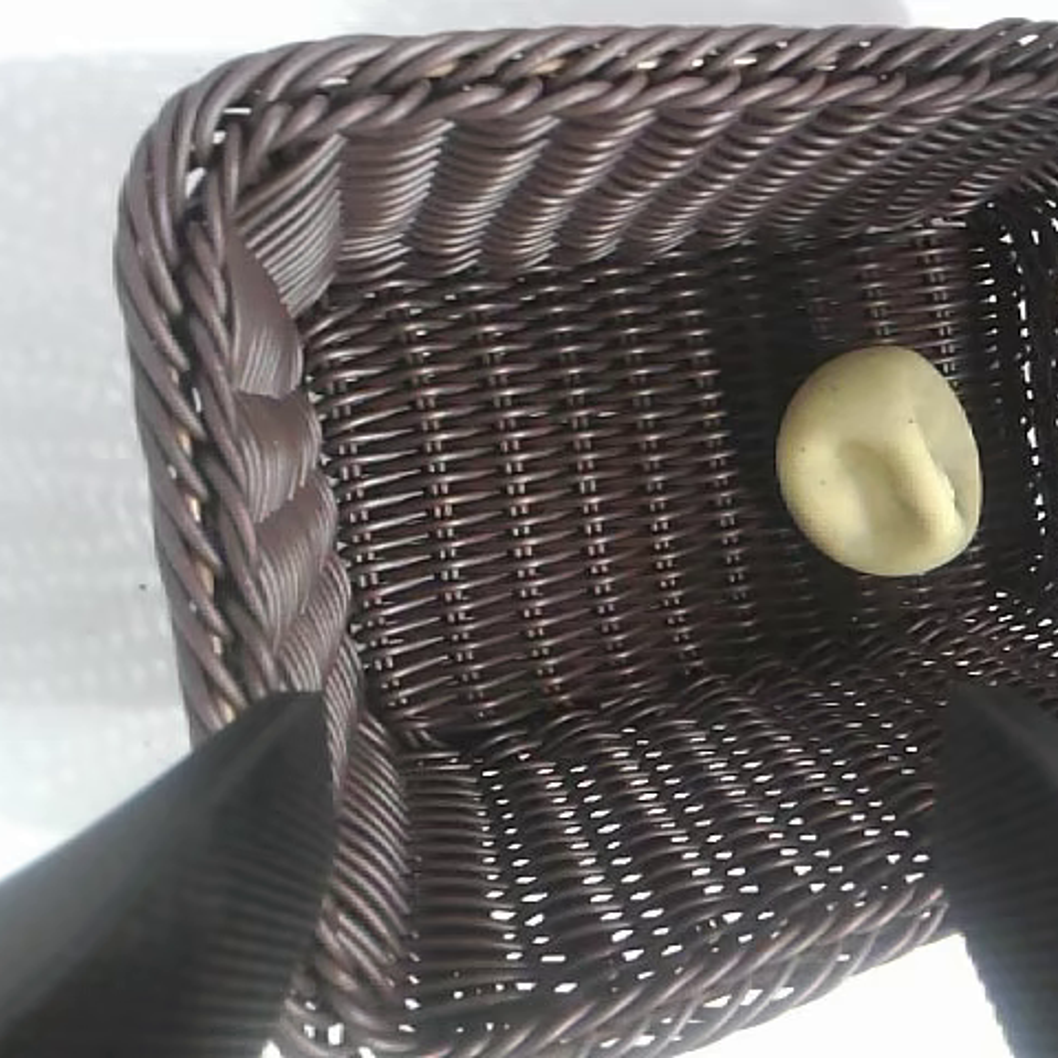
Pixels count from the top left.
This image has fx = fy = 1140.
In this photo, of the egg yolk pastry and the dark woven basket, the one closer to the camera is the dark woven basket.
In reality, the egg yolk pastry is 6 cm wide.
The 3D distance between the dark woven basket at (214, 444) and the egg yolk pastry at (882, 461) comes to 19 cm.
